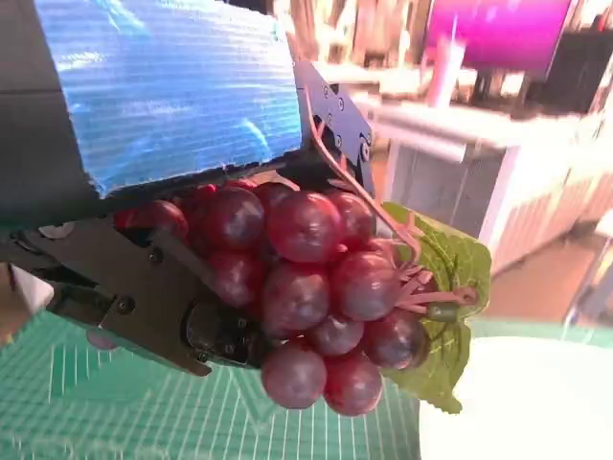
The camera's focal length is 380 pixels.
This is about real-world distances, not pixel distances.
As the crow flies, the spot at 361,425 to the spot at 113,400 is 7.2 in.
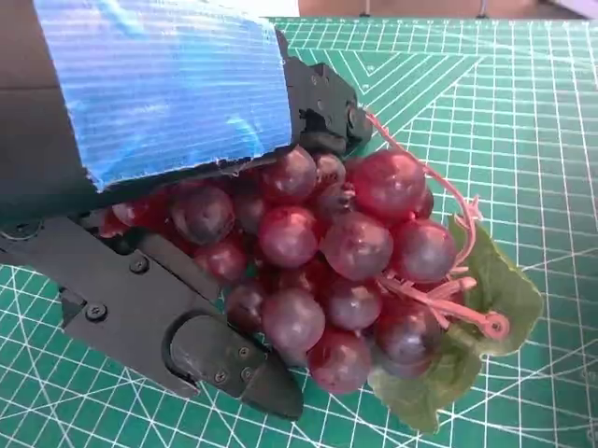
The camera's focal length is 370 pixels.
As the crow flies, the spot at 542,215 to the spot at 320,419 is 4.5 in.
